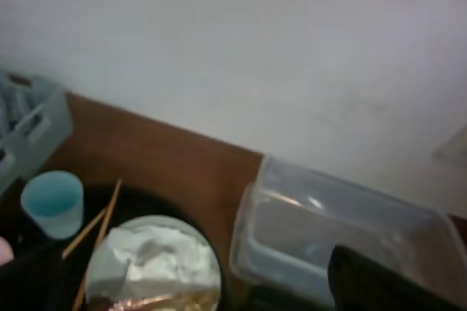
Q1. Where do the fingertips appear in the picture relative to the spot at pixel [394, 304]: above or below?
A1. above

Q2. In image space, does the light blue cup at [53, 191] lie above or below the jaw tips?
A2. above

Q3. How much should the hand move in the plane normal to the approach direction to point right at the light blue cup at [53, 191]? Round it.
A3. left by 21 centimetres and down by 15 centimetres

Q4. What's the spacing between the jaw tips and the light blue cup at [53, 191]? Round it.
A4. 37 centimetres

